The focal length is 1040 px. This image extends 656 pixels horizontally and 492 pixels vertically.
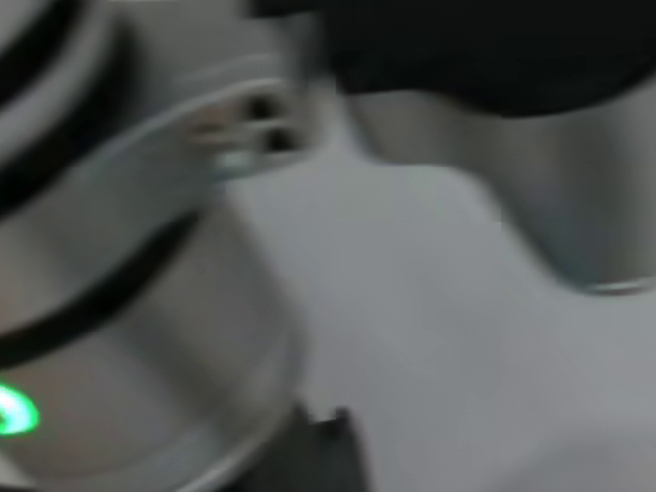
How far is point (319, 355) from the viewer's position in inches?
19.19

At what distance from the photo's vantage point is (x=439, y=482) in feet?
1.429

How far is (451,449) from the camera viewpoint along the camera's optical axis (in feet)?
1.463

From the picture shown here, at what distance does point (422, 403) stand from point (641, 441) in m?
0.095

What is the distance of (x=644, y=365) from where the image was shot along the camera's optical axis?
468mm

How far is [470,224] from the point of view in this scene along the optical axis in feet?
1.748

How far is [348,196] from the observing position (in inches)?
21.54

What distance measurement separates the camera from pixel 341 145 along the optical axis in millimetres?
591

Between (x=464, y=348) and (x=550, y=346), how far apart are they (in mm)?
40

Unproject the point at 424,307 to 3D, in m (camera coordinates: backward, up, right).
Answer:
(-0.500, -0.029, 0.046)

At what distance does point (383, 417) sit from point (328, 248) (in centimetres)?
10.2

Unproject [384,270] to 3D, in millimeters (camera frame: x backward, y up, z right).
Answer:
(-514, -12, 28)

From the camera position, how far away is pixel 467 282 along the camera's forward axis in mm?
508

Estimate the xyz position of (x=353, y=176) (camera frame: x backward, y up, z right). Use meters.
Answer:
(-0.559, 0.038, 0.014)

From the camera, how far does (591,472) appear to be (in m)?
0.434
